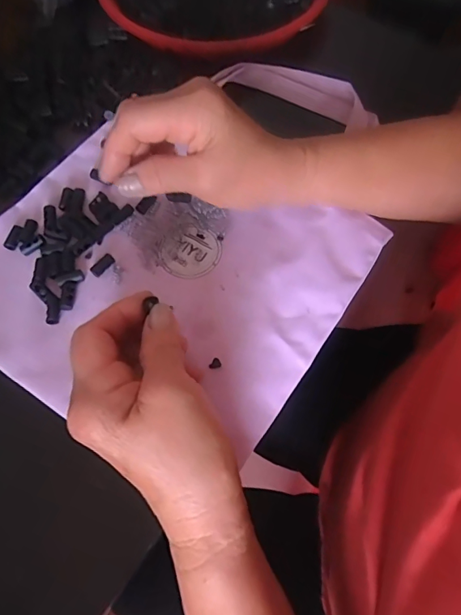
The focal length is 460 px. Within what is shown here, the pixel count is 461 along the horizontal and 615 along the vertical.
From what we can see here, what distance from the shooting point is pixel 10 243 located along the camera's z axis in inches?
13.70

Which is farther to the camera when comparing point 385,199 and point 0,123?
point 0,123

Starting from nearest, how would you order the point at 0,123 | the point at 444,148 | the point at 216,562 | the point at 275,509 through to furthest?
the point at 216,562 → the point at 444,148 → the point at 0,123 → the point at 275,509

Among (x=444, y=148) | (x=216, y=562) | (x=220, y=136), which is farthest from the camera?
(x=444, y=148)

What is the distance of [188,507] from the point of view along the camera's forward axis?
226 mm

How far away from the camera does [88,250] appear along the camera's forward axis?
0.35 metres

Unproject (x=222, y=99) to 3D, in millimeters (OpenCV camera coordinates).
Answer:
(-4, -120, 258)

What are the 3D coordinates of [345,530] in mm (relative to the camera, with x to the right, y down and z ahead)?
(82, 157, 327)

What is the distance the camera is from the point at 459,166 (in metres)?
0.31

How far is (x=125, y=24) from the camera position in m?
0.42

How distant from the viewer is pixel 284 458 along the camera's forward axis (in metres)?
0.55

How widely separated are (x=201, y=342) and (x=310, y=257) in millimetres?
101

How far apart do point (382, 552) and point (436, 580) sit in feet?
0.17

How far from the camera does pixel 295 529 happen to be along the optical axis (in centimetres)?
52.2

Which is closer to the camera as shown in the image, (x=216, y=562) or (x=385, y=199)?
(x=216, y=562)

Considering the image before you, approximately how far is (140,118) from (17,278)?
15.2 centimetres

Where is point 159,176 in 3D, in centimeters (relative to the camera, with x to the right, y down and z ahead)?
(-4.4, -8.3, 28.6)

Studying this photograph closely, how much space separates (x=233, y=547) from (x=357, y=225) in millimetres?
239

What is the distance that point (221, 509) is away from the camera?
229 millimetres

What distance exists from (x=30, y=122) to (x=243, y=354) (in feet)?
0.92

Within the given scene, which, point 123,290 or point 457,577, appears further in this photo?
point 123,290

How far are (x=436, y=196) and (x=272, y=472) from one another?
14.51 inches

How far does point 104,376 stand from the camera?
0.23 m
